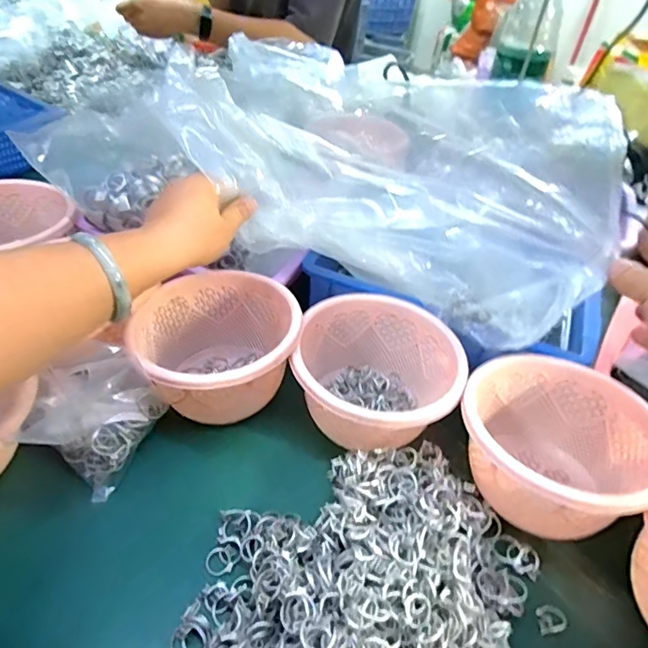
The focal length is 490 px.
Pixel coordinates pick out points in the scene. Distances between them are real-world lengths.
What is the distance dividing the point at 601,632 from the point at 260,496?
0.863ft

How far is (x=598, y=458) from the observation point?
420 millimetres

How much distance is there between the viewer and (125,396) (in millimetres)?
361

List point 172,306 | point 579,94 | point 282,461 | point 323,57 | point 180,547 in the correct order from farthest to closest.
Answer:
1. point 323,57
2. point 579,94
3. point 172,306
4. point 282,461
5. point 180,547

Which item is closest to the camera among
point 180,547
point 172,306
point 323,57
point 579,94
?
point 180,547

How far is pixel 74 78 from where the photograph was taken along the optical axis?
93.7cm

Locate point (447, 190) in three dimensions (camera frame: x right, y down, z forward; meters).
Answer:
(0.123, -0.133, 0.485)

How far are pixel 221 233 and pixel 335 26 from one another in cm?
86.7

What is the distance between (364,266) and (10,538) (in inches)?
14.05

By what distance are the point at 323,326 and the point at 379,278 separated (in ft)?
0.233

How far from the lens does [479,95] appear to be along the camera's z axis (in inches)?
22.06

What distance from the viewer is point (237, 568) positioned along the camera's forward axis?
35.2cm

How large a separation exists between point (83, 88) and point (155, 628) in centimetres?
97.7

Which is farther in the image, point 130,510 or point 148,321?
point 148,321

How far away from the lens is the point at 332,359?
0.495 meters

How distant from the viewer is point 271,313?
1.581 feet

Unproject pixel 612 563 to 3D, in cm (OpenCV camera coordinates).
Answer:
(22.7, 18.9, 39.0)

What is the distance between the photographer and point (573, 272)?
0.470 m

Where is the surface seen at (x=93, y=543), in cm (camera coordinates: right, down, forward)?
(-17.2, 16.3, 36.2)

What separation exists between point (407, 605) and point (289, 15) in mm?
1073

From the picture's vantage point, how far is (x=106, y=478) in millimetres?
390

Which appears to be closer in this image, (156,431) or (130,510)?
(130,510)

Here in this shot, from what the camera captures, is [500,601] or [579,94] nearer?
[500,601]
